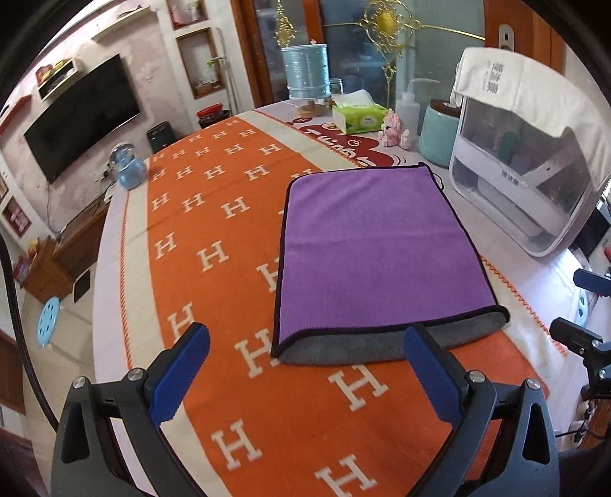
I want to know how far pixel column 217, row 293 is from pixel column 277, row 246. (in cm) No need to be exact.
11
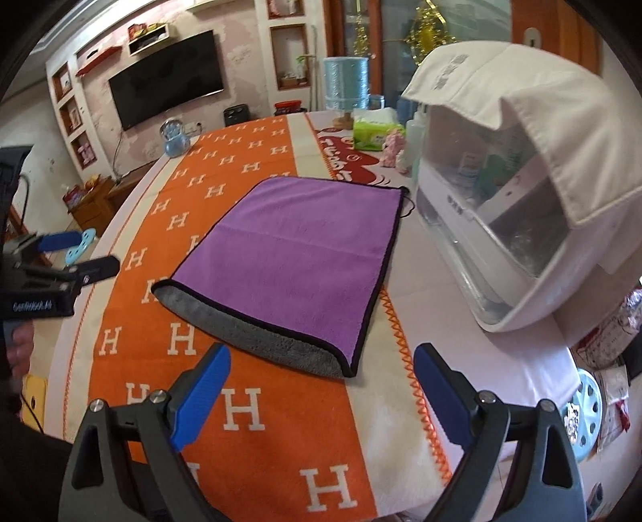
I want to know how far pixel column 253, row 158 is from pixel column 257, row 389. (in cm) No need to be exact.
56
